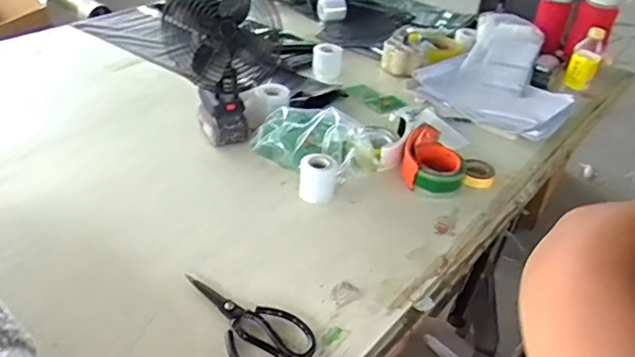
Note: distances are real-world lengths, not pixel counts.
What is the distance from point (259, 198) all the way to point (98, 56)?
1.988ft

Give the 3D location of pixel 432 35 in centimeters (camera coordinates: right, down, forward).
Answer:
(27.3, -34.0, 133.1)

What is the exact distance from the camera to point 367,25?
137.6 centimetres

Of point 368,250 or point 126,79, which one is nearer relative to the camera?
point 368,250

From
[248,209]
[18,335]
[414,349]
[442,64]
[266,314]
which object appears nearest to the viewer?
[18,335]

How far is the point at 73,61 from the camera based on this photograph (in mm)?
1266

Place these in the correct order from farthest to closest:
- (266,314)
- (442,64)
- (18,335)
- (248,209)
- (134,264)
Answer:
(442,64)
(248,209)
(134,264)
(266,314)
(18,335)

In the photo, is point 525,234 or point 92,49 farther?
point 525,234

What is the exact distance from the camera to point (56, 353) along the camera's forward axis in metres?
0.684

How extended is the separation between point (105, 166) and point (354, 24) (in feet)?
2.322

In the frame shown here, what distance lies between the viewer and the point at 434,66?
1208 millimetres

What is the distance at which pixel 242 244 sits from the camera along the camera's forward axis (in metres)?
0.843

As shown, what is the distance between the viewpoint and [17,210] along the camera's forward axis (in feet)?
2.843

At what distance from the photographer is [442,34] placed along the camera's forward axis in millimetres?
1322

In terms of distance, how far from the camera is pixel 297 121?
1.008 meters

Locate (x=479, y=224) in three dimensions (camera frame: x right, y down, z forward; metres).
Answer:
(0.261, 0.075, 0.905)

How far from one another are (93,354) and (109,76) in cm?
77.9

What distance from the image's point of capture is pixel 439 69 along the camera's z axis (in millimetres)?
1209

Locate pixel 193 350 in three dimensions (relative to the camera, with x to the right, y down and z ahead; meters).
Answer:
(-0.154, 0.214, 0.698)

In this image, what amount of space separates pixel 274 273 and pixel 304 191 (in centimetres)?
18.3

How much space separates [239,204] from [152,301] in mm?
228

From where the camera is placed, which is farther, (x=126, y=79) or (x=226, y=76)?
(x=126, y=79)

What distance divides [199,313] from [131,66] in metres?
0.732
